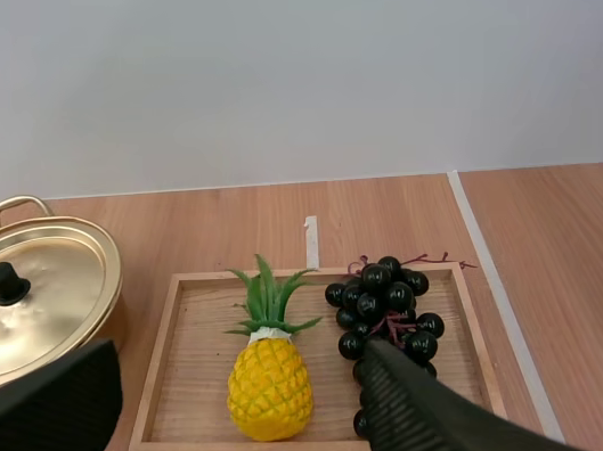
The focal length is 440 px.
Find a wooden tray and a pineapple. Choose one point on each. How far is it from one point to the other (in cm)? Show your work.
Wooden tray: pixel (182, 426), depth ≈ 32.8 cm
Pineapple: pixel (269, 386), depth ≈ 28.3 cm
Difference across the image ≈ 8.1 cm
Depth difference = 32.8 - 28.3 = 4.5 cm
Straight-line distance = sqrt(difference across the image^2 + depth difference^2) = sqrt(8.1^2 + 4.5^2) = 9.3 cm
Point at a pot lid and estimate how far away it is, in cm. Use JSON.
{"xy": [26, 293], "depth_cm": 33.9}
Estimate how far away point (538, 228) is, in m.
0.434
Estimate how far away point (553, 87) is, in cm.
42.5
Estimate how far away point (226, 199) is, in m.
0.509
